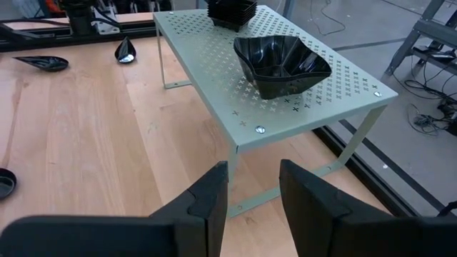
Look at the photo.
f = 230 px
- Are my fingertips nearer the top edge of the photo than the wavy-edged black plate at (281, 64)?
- no
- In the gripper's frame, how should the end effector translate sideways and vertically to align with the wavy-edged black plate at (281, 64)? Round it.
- right: 6 cm; up: 3 cm
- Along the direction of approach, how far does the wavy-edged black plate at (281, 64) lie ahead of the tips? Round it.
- around 21 cm
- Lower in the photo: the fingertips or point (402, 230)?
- point (402, 230)
